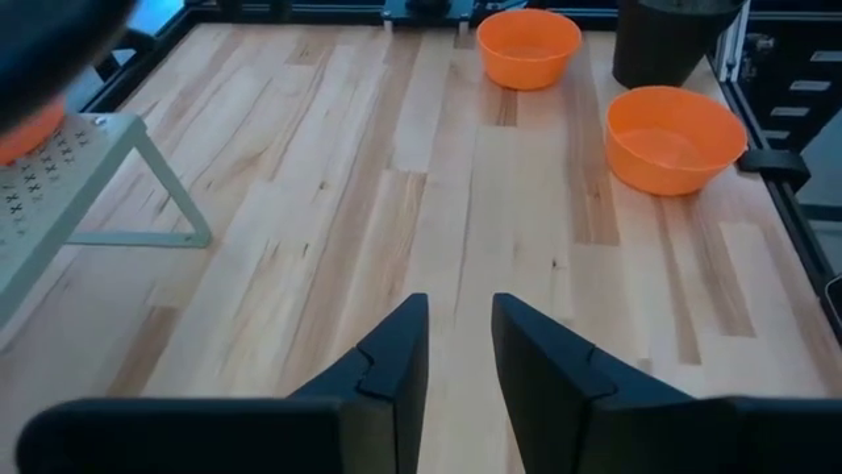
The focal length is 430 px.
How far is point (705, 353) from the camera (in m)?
0.305
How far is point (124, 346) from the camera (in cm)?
33.2
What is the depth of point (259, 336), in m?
0.332
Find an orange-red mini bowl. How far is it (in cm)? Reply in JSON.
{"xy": [530, 38], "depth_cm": 53.9}
